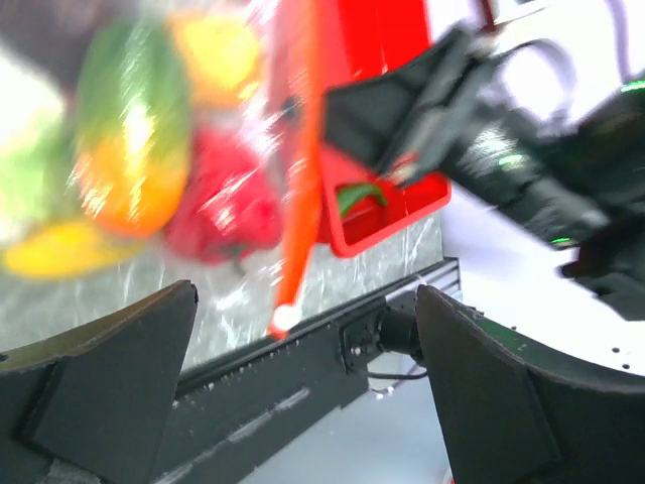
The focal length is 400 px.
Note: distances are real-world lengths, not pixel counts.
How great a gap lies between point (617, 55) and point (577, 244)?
53.2 centimetres

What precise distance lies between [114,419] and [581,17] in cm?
79.1

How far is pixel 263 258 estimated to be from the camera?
0.44 m

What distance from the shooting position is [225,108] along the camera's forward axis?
9.50 inches

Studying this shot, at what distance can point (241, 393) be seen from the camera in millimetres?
416

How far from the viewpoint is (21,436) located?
6.4cm

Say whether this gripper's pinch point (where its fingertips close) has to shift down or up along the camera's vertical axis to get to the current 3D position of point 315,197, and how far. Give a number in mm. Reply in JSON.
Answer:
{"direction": "up", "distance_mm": 48}

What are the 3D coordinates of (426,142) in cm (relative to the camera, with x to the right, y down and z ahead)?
(6.0, -5.8, 22.3)

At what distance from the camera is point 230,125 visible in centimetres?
24.5

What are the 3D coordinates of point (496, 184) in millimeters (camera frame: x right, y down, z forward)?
(105, -36, 235)

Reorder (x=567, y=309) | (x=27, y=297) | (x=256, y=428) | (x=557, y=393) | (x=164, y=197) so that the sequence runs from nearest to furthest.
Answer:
(x=557, y=393), (x=164, y=197), (x=27, y=297), (x=256, y=428), (x=567, y=309)

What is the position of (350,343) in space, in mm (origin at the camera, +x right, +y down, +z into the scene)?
(40, 134, 538)

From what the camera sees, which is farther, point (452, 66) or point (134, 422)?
point (452, 66)

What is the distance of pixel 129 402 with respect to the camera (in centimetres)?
9.8

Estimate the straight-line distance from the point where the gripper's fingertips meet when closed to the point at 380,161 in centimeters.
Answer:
12.6

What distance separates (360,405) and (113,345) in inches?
21.27

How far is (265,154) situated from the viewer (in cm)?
25.1

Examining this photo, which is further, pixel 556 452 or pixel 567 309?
pixel 567 309

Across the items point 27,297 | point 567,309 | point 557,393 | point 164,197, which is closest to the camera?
point 557,393

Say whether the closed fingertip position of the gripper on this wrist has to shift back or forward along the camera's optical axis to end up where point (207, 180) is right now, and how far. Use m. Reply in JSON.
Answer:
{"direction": "forward", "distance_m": 0.087}

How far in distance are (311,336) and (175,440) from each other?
0.19 meters

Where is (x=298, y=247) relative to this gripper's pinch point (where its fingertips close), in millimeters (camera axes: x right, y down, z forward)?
(-8, -16, 104)

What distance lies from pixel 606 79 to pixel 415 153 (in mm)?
577

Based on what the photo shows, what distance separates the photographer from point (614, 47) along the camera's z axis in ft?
1.93

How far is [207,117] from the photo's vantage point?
237mm

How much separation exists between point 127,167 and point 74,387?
15.2 centimetres

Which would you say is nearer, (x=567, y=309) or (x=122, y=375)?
(x=122, y=375)
